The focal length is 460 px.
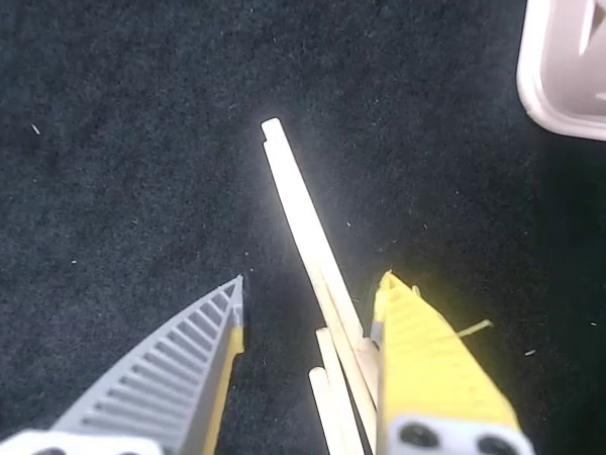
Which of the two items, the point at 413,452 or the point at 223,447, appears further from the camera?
the point at 223,447

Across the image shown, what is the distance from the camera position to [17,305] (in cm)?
15.2

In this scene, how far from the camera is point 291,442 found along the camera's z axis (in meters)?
0.160

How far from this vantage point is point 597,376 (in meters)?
0.164

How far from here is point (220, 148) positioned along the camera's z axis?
153 mm

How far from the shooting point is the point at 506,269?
0.527 feet

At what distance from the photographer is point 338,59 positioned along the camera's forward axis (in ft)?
0.505

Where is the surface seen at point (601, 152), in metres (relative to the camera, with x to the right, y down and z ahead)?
(0.103, -0.026, 0.161)

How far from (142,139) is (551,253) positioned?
5.71 inches

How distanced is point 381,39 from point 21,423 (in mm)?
177

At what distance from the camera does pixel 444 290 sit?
0.525 feet

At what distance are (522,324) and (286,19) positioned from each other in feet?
0.432

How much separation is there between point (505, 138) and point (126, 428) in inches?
5.64

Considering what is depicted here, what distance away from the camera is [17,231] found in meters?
0.151

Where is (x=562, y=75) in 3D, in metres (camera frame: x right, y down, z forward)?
(0.079, -0.046, 0.141)

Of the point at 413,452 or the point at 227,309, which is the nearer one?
the point at 413,452

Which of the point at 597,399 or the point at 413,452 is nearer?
the point at 413,452
